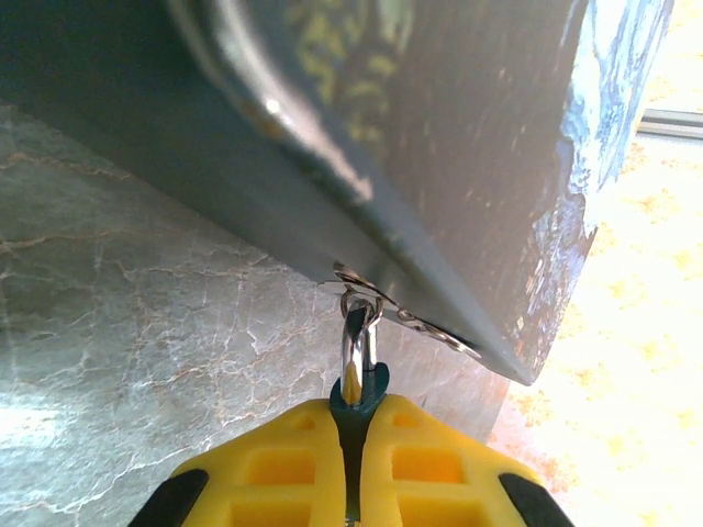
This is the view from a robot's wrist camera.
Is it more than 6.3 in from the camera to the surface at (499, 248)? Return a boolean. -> false
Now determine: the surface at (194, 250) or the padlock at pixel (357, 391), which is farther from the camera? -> surface at (194, 250)
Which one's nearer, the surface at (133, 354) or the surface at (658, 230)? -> surface at (133, 354)
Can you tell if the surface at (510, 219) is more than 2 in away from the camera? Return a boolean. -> true
